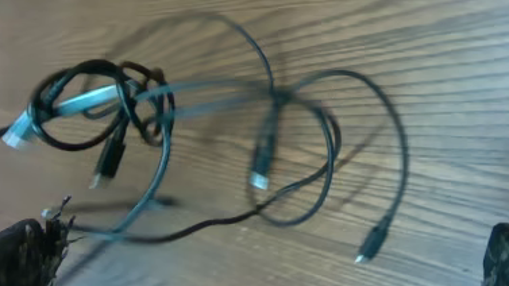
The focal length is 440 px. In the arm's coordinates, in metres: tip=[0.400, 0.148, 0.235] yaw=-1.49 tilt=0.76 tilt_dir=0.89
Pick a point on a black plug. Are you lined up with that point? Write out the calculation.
Black plug: at (376, 239)
Going straight down, the gripper lands at: (480, 157)
Offset right in the image ≈ -0.076 m
Offset up in the image ≈ -0.067 m
Image right, in the arm's axes = (cos(yaw), sin(yaw)) = (cos(-1.49), sin(-1.49)) = (0.081, -0.997)
Image up, in the arm's axes = (-sin(yaw), cos(yaw)) = (0.997, 0.081)
Move = offset right * image right + offset up * image up = -0.076 * (0.081, -0.997) + (-0.067) * (0.997, 0.081) = (-0.073, 0.070) m
Goal = tip + move = (0.400, 0.148) + (-0.073, 0.070) = (0.327, 0.218) m
Distance to move = sqrt((-0.073)^2 + 0.070^2) = 0.101 m
Lined up (within 0.02 m)? 0.101 >= 0.02, so no
